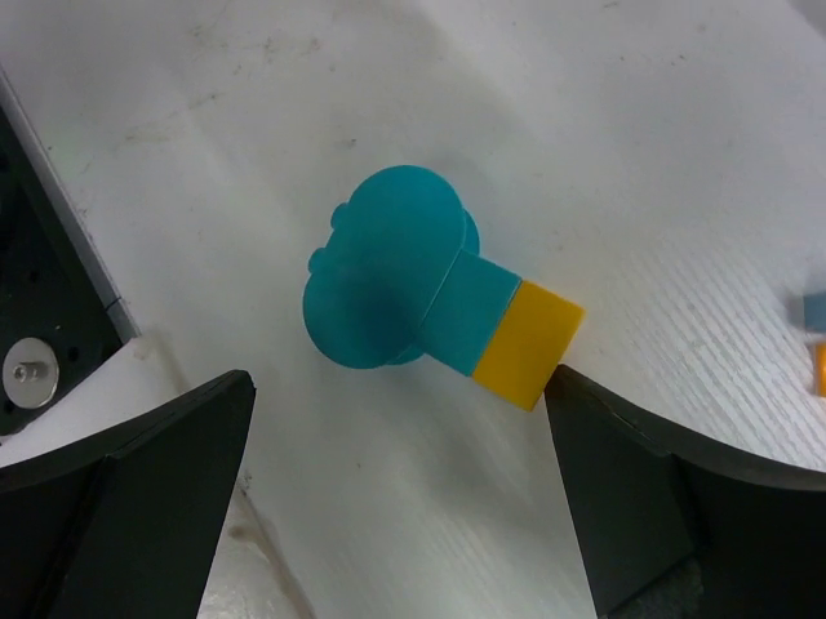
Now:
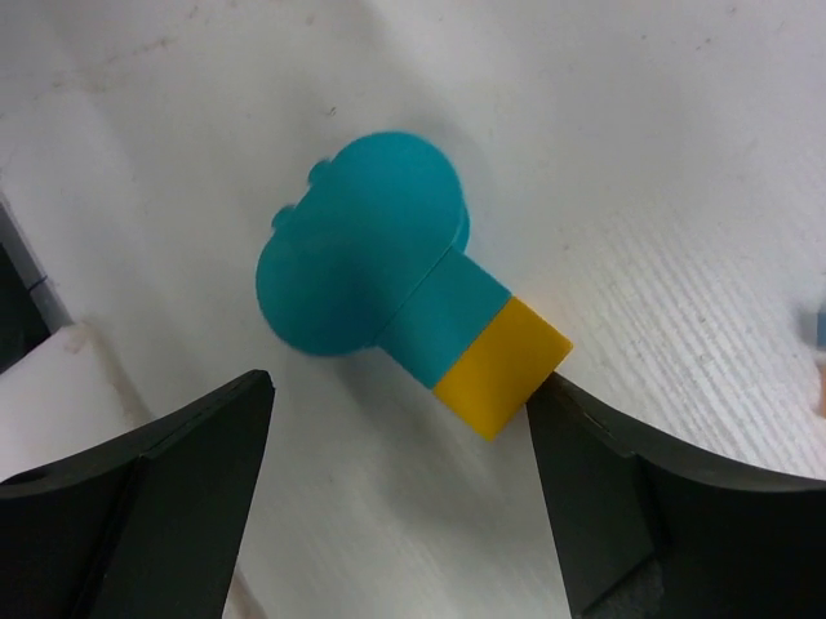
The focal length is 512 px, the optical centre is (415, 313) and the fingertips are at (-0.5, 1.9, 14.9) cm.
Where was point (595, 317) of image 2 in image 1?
[592, 310]
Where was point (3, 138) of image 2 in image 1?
[88, 184]
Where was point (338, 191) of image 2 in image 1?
[359, 221]
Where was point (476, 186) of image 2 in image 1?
[480, 201]
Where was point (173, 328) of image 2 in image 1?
[224, 336]
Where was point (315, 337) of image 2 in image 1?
[356, 349]
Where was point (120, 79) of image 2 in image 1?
[178, 130]
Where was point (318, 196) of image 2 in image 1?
[342, 231]
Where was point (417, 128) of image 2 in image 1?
[424, 159]
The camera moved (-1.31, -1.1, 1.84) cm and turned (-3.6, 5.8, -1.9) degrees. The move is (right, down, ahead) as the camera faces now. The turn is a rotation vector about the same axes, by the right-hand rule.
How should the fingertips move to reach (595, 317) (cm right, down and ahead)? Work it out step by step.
Match in image 1: (592, 310)
Lens distortion: small
With the camera's turn undone = (592, 310) rotated by (3.6, -5.8, 1.9) degrees = (537, 283)
Parallax in x = 537 − 595 = -58 px
Pixels from centre = 537 − 415 = 122 px
Depth = (focal length × move right − pixels from centre × move ahead) ÷ parallax = (512 × (-1.31) − 122 × 1.84) ÷ (-58) = (-670.72 − 224.48) ÷ (-58) = -895.2 ÷ (-58) = 15.4 cm
Right of the camera = (x − centre x) × depth ÷ focal length = (595 − 415) × 15.4 ÷ 512 = 5.4 cm
Down from the camera = (y − centre y) × depth ÷ focal length = (317 − 313) × 15.4 ÷ 512 = 0.1 cm
From the fingertips = (right, down, depth) − fingertips = (5.4, 0.1, 15.4) − (-0.5, 1.9, 14.9) = (5.9, -1.8, 0.5) cm
Would the fingertips close on that exact spot? no
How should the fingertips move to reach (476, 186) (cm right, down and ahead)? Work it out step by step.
Match in image 1: (480, 201)
Lens distortion: small
With the camera's turn undone = (480, 201) rotated by (3.6, -5.8, 1.9) degrees = (433, 169)
Parallax in x = 433 − 476 = -43 px
Pixels from centre = 433 − 415 = 18 px
Depth = (focal length × move right − pixels from centre × move ahead) ÷ parallax = (512 × (-1.31) − 18 × 1.84) ÷ (-43) = (-670.72 − 33.12) ÷ (-43) = -703.84 ÷ (-43) = 16.4 cm
Right of the camera = (x − centre x) × depth ÷ focal length = (476 − 415) × 16.4 ÷ 512 = 2.0 cm
Down from the camera = (y − centre y) × depth ÷ focal length = (186 − 313) × 16.4 ÷ 512 = -4.1 cm
From the fingertips = (right, down, depth) − fingertips = (2.0, -4.1, 16.4) − (-0.5, 1.9, 14.9) = (2.5, -6.0, 1.5) cm
Would the fingertips close on that exact spot? no
